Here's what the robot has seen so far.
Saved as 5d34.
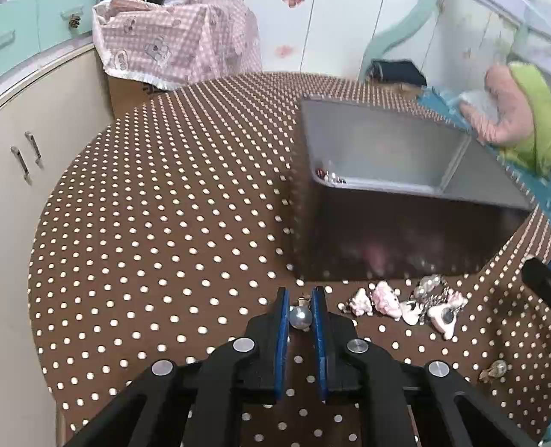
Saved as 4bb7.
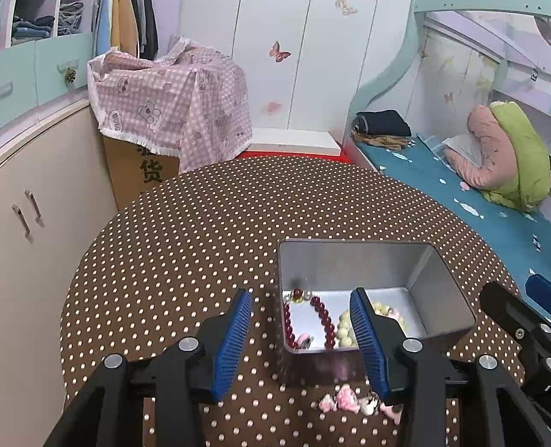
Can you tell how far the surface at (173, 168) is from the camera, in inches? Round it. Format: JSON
{"estimate_in": 39}
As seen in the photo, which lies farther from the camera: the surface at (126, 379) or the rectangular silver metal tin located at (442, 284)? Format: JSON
{"estimate": "rectangular silver metal tin located at (442, 284)"}
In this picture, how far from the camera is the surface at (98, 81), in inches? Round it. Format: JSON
{"estimate_in": 29}
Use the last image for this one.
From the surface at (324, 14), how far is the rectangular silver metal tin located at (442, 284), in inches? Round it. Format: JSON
{"estimate_in": 65}
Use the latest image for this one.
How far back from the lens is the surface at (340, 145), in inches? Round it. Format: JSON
{"estimate_in": 67}
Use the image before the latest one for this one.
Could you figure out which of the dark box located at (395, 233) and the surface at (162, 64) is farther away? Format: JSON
{"estimate": "surface at (162, 64)"}
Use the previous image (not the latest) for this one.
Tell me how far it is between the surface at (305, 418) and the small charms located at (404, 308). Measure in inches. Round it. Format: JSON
{"estimate_in": 3}
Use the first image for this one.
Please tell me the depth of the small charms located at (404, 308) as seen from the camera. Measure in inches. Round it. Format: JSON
{"estimate_in": 5}
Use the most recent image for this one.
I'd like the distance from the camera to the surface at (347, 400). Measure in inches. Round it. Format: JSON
{"estimate_in": 6}
